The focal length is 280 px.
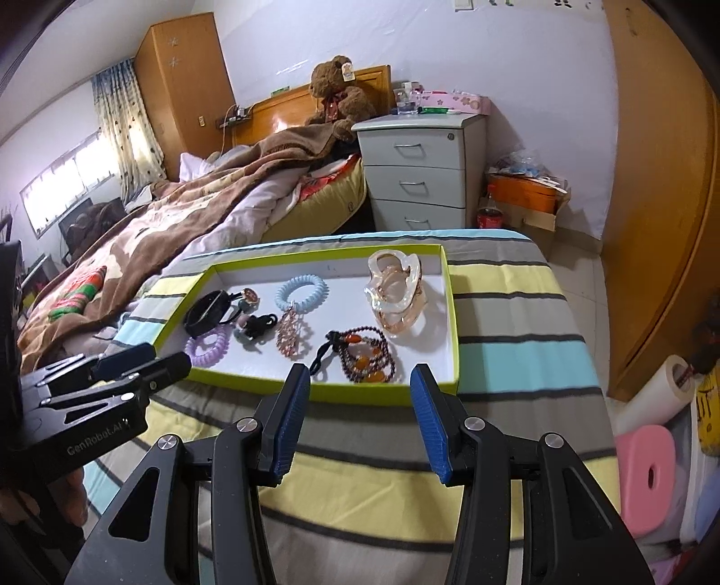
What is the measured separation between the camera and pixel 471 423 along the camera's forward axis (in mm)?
76

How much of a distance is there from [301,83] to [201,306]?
174.2 centimetres

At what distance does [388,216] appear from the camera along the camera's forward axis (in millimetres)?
1067

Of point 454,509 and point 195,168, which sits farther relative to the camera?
point 195,168

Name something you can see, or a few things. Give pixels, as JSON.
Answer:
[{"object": "beaded bracelet", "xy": [367, 355]}]

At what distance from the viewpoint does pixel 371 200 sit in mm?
1062

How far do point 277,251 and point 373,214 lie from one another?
812 mm

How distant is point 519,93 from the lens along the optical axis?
0.78 meters

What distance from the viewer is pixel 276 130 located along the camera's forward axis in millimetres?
1582

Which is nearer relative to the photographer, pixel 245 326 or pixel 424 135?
pixel 245 326

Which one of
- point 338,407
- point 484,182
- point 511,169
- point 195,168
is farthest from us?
point 195,168

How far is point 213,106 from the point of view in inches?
62.05

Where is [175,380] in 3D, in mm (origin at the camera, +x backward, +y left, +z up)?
(-143, 116, -50)

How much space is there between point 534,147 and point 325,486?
53.32 inches

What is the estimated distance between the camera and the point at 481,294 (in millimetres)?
243

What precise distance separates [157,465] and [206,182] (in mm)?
1482

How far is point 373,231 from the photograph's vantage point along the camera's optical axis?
120.6 cm

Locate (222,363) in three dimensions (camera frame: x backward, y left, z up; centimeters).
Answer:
(-23.4, 12.7, -5.8)
